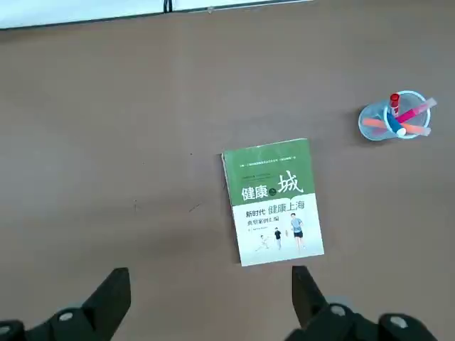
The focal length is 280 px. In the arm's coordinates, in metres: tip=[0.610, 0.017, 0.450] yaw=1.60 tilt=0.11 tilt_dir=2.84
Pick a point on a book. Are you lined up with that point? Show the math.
Book: pixel (269, 177)
Spot straight below the gripper: (218, 194)
Offset right in the picture ≈ 0.103 m
Offset up in the picture ≈ 0.037 m
Picture right, in the arm's axes = (cos(yaw), sin(yaw)) = (cos(1.60), sin(1.60)) = (-0.029, 1.000)
Picture up, in the arm's axes = (-sin(yaw), cos(yaw)) = (-1.000, -0.029)
Move = offset right × picture right + offset up × picture up = 0.103 × (-0.029, 1.000) + 0.037 × (-1.000, -0.029) = (-0.040, 0.102) m
New position = tip + move = (0.610, 0.017) + (-0.040, 0.102) = (0.570, 0.119) m
Distance to move = √((-0.040)² + 0.102²) = 0.110 m
Lined up (within 0.02 m)? 0.110 ≥ 0.02, so no
